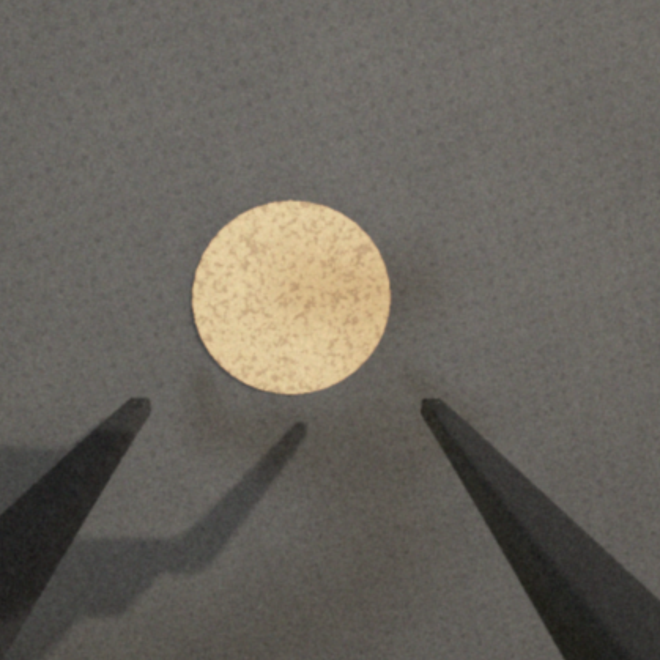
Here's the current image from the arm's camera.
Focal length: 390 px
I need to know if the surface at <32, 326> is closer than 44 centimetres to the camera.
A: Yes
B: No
A: Yes
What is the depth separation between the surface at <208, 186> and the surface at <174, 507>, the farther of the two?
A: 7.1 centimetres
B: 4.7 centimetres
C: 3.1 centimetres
B: 4.7 centimetres
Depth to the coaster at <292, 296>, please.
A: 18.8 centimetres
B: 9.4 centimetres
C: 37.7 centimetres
A: 18.8 centimetres
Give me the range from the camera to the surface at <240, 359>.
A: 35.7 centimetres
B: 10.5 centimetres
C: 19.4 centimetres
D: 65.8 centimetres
C: 19.4 centimetres
